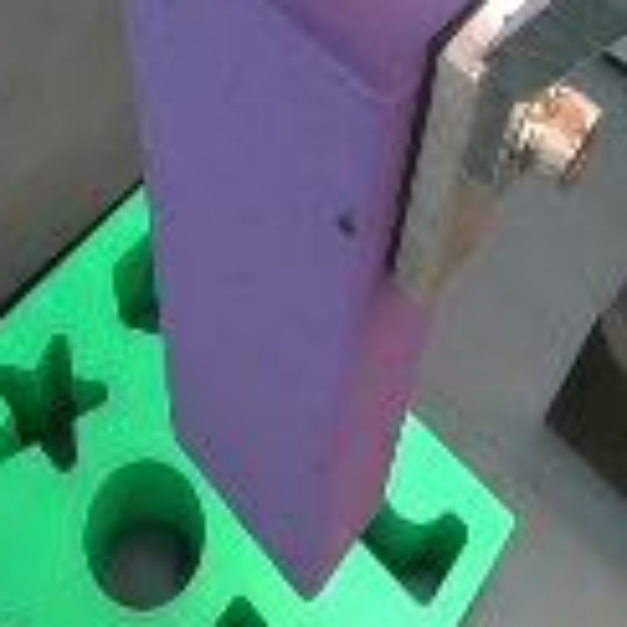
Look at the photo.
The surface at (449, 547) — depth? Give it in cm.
Estimated at 38.5 cm.
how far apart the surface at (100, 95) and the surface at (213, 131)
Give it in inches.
~13.6 in
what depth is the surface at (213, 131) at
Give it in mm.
149 mm from the camera.
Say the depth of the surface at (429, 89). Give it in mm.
120 mm.
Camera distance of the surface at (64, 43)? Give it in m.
Around 0.448 m.
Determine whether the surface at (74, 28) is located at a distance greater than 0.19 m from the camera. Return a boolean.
true
